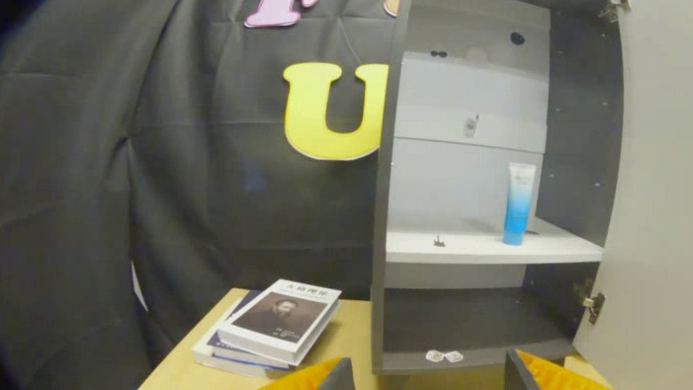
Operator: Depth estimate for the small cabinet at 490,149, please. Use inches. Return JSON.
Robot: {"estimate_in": 26.0}
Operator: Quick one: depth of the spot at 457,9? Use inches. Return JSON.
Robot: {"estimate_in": 24.3}
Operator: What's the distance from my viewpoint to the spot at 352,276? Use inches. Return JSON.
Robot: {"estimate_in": 36.7}
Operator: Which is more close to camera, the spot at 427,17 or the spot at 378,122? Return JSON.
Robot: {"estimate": "spot at 427,17"}
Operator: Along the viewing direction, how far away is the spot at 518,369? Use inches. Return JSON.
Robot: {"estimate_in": 4.2}
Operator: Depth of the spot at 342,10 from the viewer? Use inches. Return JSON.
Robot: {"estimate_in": 34.4}
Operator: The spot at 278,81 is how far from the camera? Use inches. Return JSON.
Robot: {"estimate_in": 35.2}
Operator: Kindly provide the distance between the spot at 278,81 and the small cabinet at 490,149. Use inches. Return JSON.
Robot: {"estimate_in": 25.6}
